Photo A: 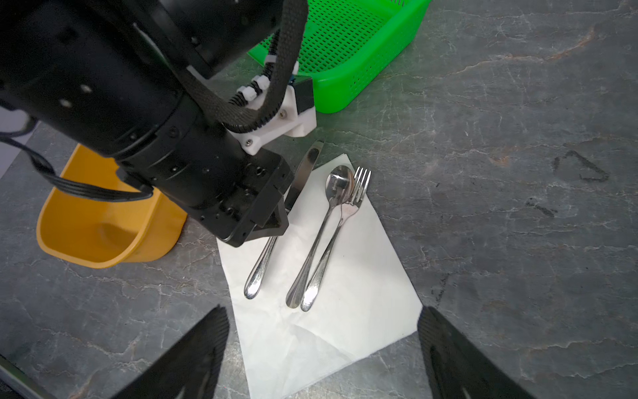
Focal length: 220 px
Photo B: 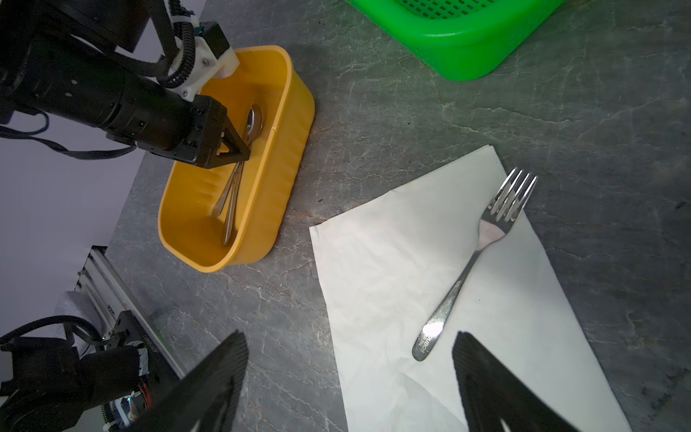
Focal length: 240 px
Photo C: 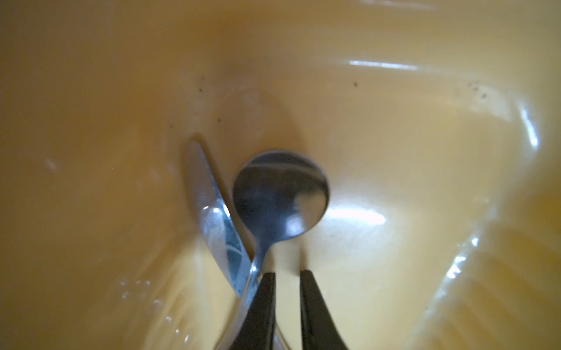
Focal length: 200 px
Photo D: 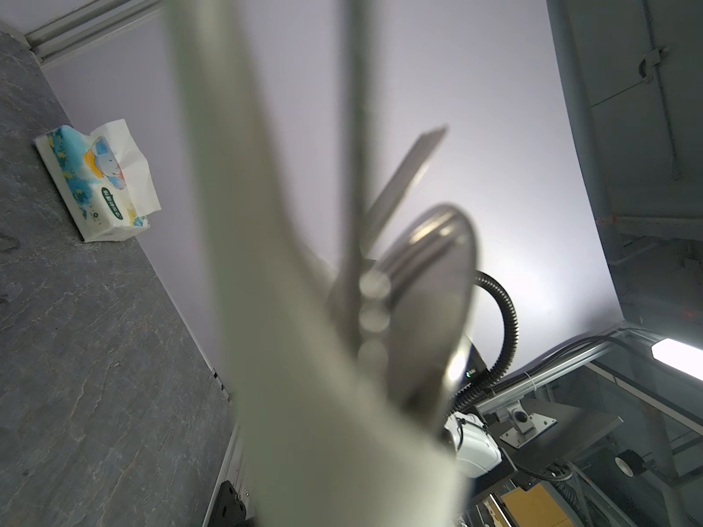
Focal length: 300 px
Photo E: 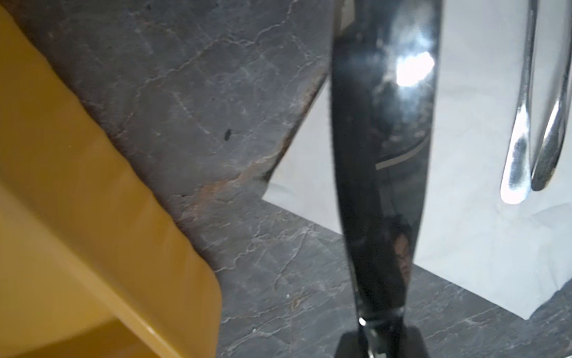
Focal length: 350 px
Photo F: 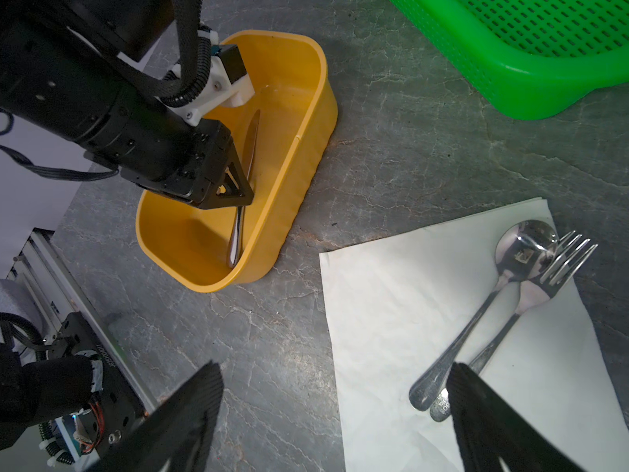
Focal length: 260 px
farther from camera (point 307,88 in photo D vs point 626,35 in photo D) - Point 626,35 in photo D
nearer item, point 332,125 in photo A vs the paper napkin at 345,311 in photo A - The paper napkin at 345,311 in photo A
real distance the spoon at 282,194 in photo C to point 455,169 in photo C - 69 millimeters
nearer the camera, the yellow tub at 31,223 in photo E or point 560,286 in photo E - The yellow tub at 31,223 in photo E
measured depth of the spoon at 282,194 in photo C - 77 millimeters
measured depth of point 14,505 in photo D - 222 millimeters
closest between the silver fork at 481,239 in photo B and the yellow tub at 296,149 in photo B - The silver fork
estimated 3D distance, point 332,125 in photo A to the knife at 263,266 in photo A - 198 millimeters
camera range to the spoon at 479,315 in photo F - 200 millimeters
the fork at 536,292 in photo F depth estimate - 188 millimeters
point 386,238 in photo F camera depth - 244 millimeters
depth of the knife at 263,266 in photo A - 268 millimeters
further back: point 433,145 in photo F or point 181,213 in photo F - Point 181,213 in photo F
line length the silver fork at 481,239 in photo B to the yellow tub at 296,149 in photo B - 210 millimeters
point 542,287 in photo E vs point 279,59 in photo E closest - Point 279,59 in photo E
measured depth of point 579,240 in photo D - 746 millimeters
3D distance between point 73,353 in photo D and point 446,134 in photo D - 708 millimeters
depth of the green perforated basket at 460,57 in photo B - 187 millimeters
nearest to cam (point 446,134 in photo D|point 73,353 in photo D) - Point 73,353 in photo D
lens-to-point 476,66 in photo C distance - 63 millimeters
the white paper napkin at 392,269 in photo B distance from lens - 228 millimeters
